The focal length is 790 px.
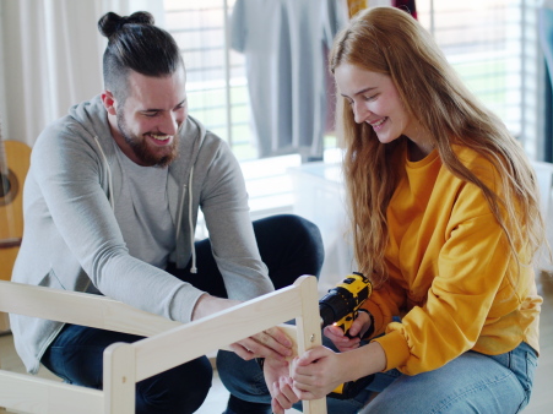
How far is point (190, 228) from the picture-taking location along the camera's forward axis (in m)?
1.63

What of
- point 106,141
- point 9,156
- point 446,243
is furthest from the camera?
point 9,156

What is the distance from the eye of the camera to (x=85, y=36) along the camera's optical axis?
246 cm

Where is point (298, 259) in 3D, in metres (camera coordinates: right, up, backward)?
(0.05, -0.11, -1.74)

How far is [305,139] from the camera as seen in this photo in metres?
2.70

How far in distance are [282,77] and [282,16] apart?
20 centimetres

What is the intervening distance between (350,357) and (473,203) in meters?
0.30

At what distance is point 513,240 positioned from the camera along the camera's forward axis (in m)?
1.22

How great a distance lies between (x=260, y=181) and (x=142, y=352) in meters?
2.07

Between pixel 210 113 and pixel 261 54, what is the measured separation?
282 millimetres

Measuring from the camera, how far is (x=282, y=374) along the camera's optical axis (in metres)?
1.26

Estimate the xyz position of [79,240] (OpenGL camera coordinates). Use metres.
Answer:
(-0.35, -0.06, -1.40)

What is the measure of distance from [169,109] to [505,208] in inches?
24.8

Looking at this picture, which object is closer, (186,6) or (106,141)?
(106,141)

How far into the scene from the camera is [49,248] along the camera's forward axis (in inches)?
60.0

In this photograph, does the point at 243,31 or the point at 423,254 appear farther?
the point at 243,31

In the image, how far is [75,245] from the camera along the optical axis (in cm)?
141

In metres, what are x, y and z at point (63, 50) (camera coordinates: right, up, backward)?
(-0.66, 0.49, -2.45)

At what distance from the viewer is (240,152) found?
287 cm

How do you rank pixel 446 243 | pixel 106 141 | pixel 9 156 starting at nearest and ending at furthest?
pixel 446 243 → pixel 106 141 → pixel 9 156

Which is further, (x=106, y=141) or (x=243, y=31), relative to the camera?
(x=243, y=31)

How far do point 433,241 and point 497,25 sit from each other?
7.99 feet

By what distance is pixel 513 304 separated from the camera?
4.19ft
